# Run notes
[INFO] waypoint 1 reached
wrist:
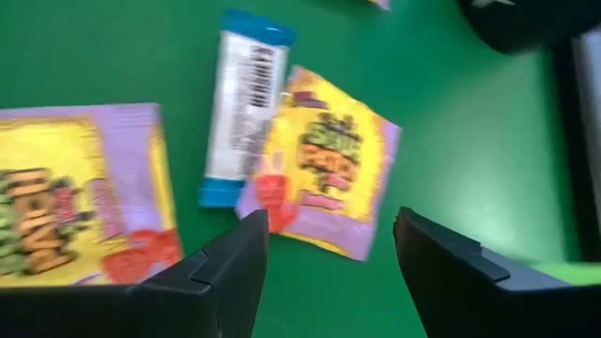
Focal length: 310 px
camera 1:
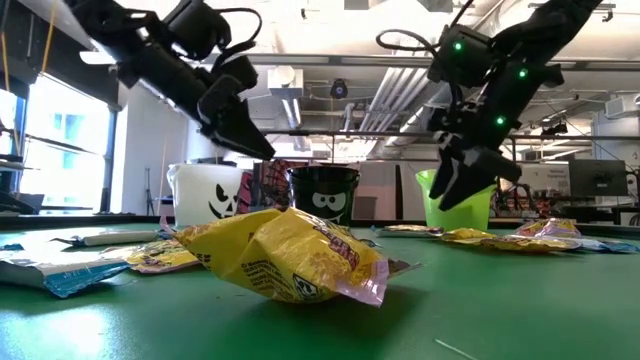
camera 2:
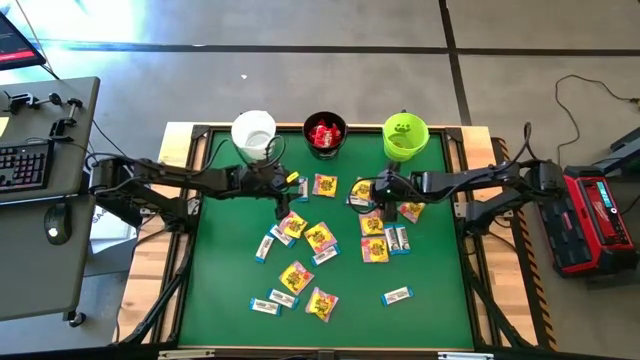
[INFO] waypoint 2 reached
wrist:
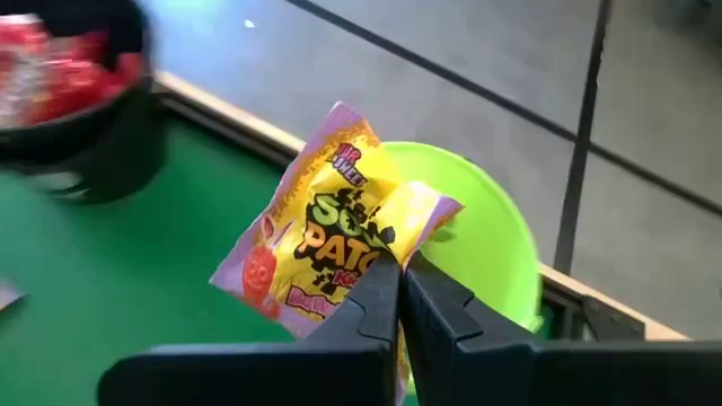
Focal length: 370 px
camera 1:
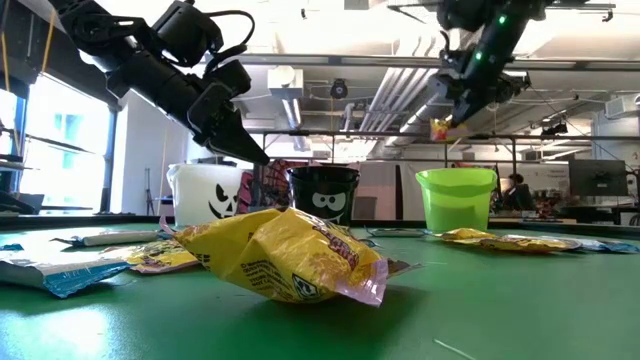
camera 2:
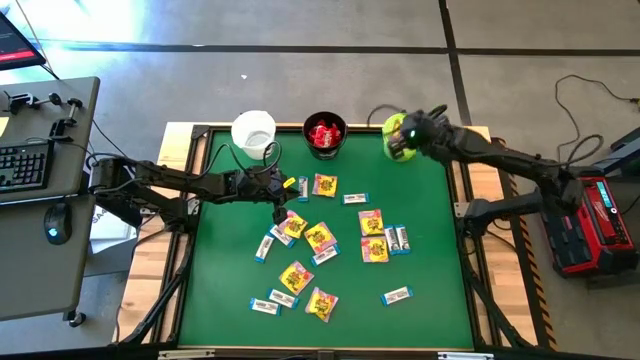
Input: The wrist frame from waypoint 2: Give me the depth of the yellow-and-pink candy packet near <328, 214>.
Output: 11.2 centimetres
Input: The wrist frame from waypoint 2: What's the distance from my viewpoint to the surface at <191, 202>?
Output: 31.1 centimetres
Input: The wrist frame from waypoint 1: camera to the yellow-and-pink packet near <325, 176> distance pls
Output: 15.0 centimetres
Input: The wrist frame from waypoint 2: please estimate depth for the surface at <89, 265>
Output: 27.2 centimetres
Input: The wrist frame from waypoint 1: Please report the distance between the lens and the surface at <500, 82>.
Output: 23.0 centimetres
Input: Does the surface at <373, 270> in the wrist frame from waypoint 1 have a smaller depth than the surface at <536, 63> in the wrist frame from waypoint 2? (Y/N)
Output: Y
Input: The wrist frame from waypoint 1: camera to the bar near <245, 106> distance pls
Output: 14.0 centimetres
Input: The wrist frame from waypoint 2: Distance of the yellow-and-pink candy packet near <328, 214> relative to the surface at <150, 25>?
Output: 22.1 centimetres
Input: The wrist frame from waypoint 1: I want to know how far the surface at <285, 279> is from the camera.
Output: 14.7 centimetres
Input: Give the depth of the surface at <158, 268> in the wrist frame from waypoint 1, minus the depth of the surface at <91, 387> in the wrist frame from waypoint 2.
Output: -11.7 centimetres
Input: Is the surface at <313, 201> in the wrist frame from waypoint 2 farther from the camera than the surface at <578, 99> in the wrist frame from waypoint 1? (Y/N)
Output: N
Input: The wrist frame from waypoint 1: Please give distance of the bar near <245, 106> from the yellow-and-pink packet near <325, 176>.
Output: 5.0 centimetres
